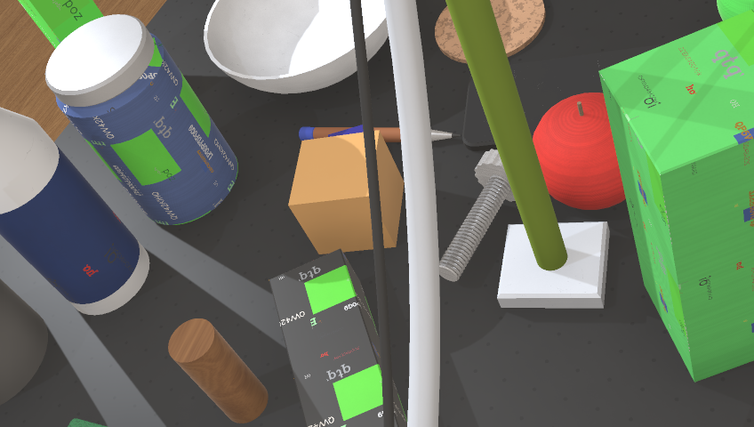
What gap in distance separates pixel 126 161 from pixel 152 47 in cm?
8.1

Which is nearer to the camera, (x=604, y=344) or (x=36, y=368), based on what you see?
(x=604, y=344)

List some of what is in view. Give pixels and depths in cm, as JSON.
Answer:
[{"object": "jar", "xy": [142, 118], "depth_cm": 65.7}, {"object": "bowl", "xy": [290, 41], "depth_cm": 82.9}]

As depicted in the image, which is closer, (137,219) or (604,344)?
(604,344)

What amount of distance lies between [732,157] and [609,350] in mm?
189

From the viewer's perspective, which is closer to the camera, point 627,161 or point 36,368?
point 627,161

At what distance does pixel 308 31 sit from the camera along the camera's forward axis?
0.830 meters

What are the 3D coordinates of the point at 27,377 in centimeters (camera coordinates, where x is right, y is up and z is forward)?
(-24.4, -11.5, 69.3)

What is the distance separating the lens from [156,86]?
0.655 metres

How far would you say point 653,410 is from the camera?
53.7 cm

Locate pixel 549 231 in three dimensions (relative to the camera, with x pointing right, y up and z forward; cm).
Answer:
(9.9, -1.0, 56.7)

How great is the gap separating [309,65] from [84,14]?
0.177 m

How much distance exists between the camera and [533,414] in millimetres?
558

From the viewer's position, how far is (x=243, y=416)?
0.610 m

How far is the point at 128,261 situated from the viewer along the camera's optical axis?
27.62 inches

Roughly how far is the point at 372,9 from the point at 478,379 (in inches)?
13.98

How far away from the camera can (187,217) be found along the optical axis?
28.70 inches

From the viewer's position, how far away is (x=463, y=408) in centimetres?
57.4
